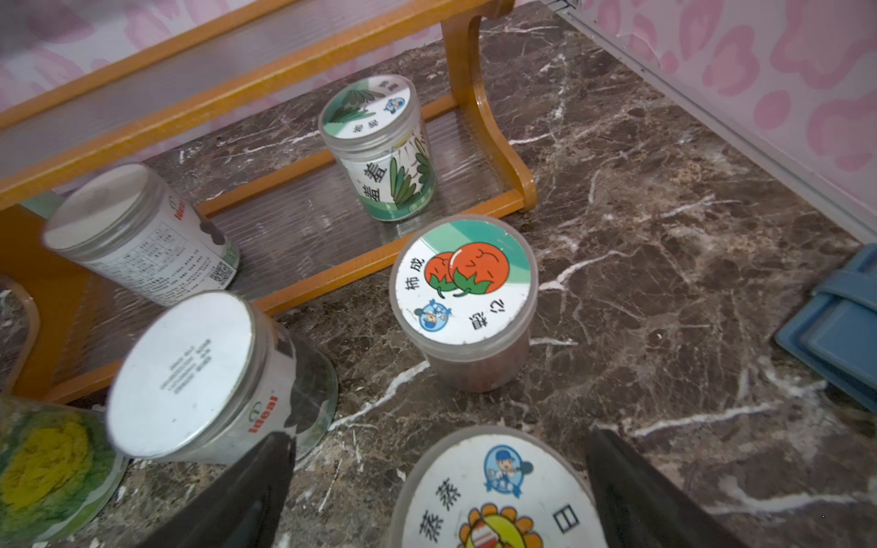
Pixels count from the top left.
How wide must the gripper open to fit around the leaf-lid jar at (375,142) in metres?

0.077

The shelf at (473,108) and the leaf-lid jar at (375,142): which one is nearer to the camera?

leaf-lid jar

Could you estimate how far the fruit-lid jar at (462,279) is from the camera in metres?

0.174

